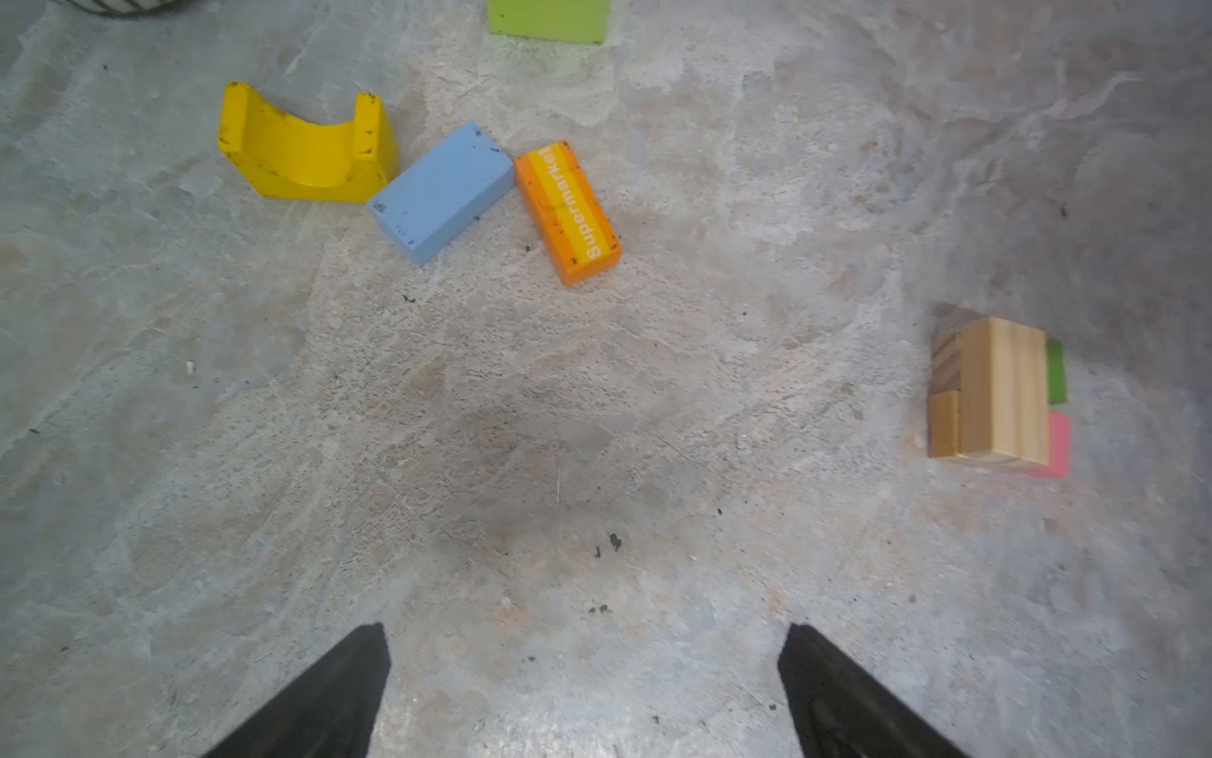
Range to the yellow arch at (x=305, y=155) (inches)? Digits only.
7.3
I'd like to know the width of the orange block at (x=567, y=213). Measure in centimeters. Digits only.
3.0
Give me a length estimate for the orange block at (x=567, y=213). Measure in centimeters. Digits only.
6.1
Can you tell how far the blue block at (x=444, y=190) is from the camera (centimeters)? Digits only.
18.7
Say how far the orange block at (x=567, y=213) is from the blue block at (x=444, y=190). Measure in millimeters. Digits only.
55
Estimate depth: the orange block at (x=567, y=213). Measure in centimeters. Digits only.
19.3
